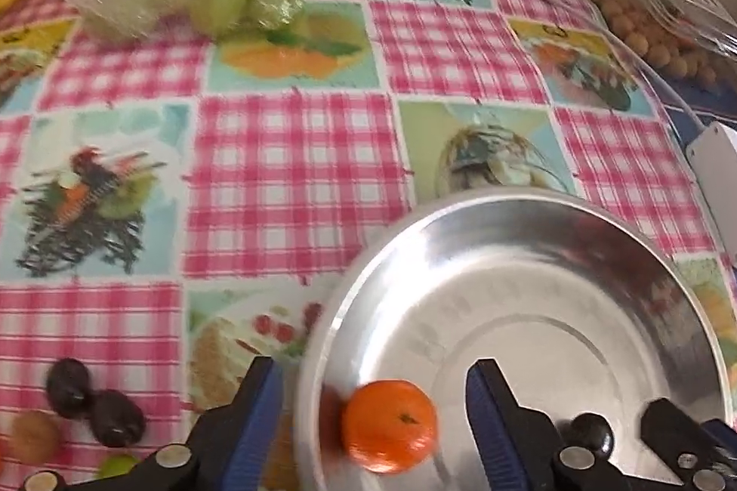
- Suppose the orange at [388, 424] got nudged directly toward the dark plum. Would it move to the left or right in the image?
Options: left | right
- right
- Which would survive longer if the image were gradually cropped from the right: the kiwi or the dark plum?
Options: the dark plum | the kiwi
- the kiwi
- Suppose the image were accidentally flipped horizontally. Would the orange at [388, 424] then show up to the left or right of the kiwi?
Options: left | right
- left
